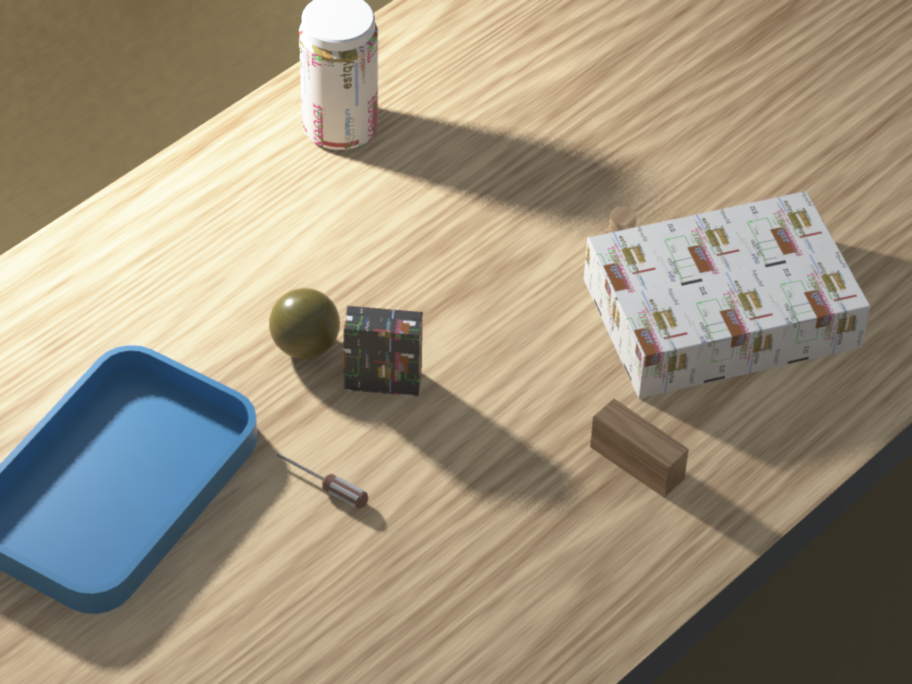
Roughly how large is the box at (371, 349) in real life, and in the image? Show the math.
Real size ≈ 7.1 cm
Opposite edges: (344, 347), (421, 354)
Size in pixels = √((421 − 344)² + (354 − 347)²) = 77 px
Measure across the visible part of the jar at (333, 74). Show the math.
Real size ≈ 7.6 cm
Opposite edges: (301, 74), (378, 74)
Size in pixels = 378 − 301 = 77 px
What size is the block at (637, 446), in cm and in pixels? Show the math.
Real size ≈ 10.0 cm
Opposite edges: (593, 416), (684, 478)
Size in pixels = √((684 − 593)² + (478 − 416)²) = 110 px
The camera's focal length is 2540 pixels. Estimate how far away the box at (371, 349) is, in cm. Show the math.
Depth = focal length × real size ÷ size in pixels = 2540 × 7.1 ÷ 77 = 234.2 cm
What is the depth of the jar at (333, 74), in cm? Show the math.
Depth = focal length × real size ÷ size in pixels = 2540 × 7.6 ÷ 77 = 250.7 cm
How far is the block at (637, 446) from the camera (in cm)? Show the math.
Depth = focal length × real size ÷ size in pixels = 2540 × 10.0 ÷ 110 = 230.9 cm
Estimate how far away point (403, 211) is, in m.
2.514
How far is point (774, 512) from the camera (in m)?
2.277
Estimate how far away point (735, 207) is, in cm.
244.2
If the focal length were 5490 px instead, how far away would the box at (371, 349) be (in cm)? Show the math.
Depth = focal length × real size ÷ size in pixels = 5490 × 7.1 ÷ 77 = 506.2 cm
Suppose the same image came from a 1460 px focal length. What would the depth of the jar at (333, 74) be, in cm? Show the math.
Depth = focal length × real size ÷ size in pixels = 1460 × 7.6 ÷ 77 = 144.1 cm
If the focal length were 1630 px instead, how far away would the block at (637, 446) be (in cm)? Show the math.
Depth = focal length × real size ÷ size in pixels = 1630 × 10.0 ÷ 110 = 148.2 cm
